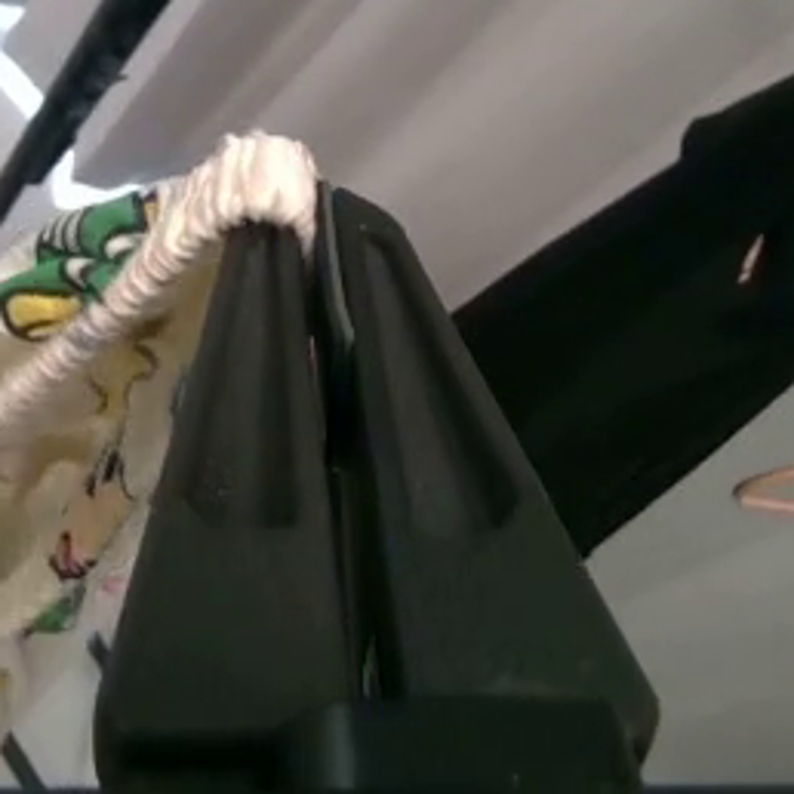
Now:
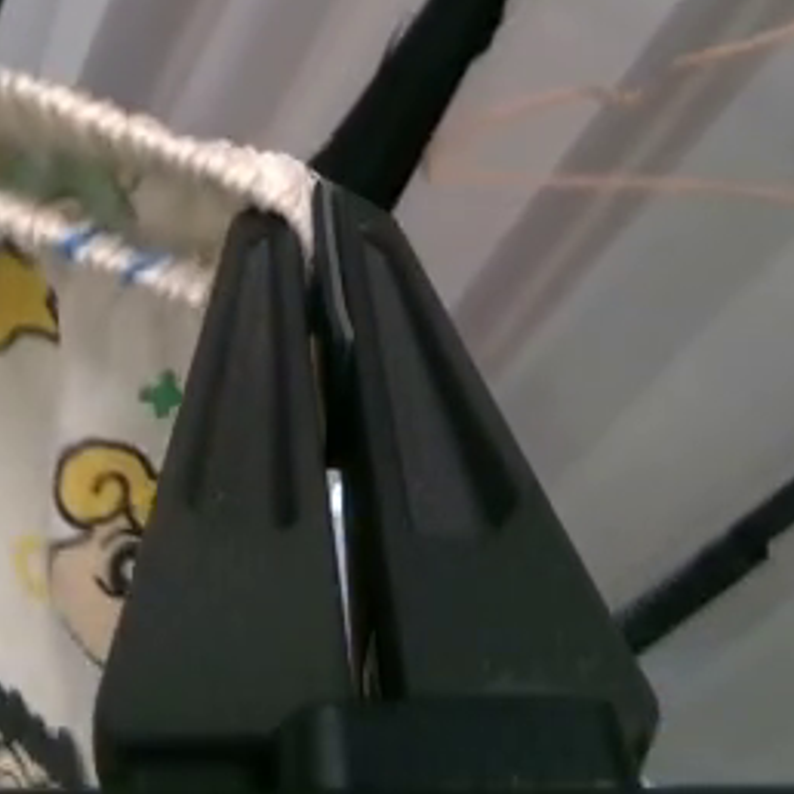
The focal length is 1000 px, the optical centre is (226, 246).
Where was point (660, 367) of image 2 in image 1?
[790, 527]
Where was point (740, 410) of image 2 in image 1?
out of view
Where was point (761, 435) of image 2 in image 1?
out of view
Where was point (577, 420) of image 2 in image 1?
[676, 550]
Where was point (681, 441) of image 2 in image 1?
[790, 608]
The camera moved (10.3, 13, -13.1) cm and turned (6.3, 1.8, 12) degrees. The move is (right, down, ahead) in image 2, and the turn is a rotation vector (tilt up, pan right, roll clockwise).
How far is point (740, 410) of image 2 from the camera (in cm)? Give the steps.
Match in image 1: out of view, so can't triangulate
Depth by eye ~ 103.6 cm
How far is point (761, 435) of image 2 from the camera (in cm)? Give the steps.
Match in image 1: out of view, so can't triangulate
Depth by eye ~ 102.9 cm
